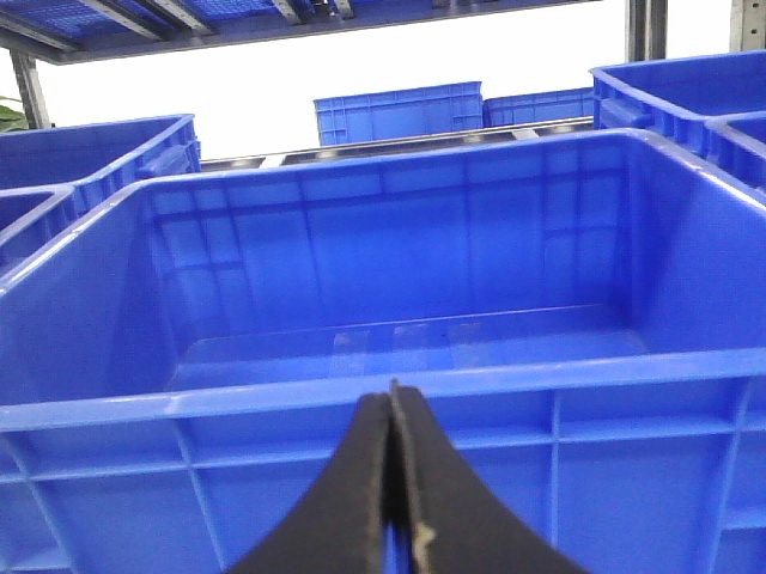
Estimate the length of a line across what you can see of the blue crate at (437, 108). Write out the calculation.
True size ≈ 39.9 cm
Edges: (318, 123), (481, 104)
Size in pixels = √((481 − 318)² + (123 − 104)²) = 164 px
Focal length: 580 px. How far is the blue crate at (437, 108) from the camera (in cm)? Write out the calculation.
Depth = focal length × true size ÷ size in pixels = 580 × 39.9 ÷ 164 = 141.1 cm
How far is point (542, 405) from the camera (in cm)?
20.9
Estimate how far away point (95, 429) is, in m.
0.22
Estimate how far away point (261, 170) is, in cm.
48.9
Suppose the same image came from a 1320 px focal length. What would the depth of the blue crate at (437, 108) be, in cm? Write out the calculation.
Depth = focal length × true size ÷ size in pixels = 1320 × 39.9 ÷ 164 = 321.1 cm
